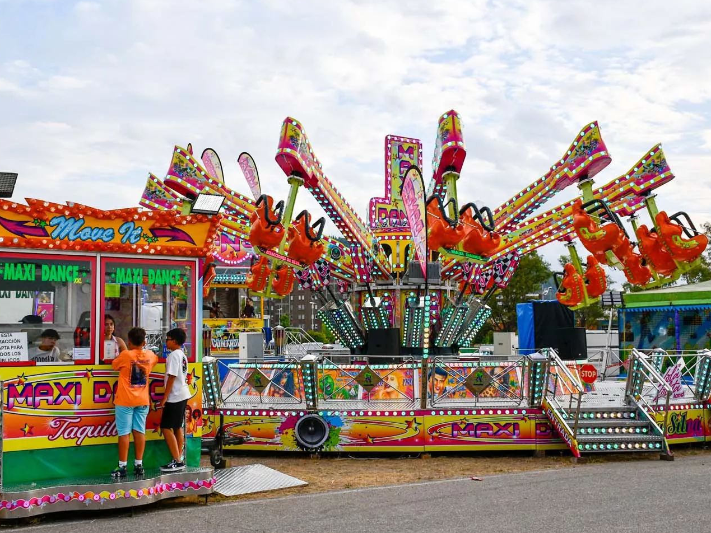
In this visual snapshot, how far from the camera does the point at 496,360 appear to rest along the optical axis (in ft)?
50.8

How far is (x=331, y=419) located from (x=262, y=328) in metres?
24.6

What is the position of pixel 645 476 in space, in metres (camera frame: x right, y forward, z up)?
(3.56, 9.63, -2.58)

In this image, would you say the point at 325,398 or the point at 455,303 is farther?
the point at 455,303

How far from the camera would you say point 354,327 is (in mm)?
18833

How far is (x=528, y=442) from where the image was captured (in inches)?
472

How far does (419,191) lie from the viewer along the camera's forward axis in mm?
14430

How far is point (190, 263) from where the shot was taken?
8.47 m

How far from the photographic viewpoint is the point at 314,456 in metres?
11.9

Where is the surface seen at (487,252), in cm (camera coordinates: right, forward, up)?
(272, 1609, 28)

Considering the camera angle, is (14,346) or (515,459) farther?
(515,459)

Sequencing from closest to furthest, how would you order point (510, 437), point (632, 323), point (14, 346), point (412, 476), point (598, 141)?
point (14, 346), point (412, 476), point (510, 437), point (598, 141), point (632, 323)

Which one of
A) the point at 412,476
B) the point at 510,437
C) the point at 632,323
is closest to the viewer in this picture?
the point at 412,476

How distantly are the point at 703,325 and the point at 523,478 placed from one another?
47.7 ft

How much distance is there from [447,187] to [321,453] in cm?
758

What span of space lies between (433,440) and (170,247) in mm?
5638

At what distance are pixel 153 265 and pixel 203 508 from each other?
2565 mm

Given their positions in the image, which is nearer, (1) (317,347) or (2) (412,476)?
(2) (412,476)

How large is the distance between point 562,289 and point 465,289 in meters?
2.42

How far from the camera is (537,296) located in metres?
50.4

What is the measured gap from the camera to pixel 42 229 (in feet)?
24.9

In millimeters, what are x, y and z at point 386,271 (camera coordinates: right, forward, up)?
(735, 18611, -114)

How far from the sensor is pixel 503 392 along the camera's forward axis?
1235 centimetres
